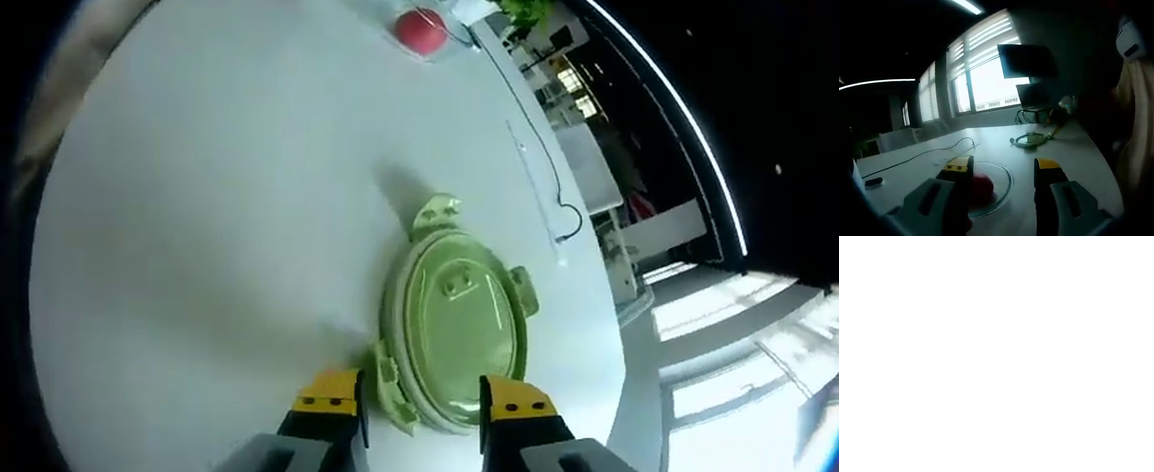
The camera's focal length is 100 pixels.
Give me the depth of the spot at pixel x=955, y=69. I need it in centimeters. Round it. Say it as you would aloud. Two hundred one centimetres.
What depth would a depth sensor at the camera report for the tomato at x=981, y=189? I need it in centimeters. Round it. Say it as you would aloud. Fifteen centimetres.
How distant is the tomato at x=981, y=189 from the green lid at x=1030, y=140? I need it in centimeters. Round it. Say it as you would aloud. Thirty-six centimetres.
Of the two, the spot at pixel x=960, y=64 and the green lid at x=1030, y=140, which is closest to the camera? The green lid at x=1030, y=140.
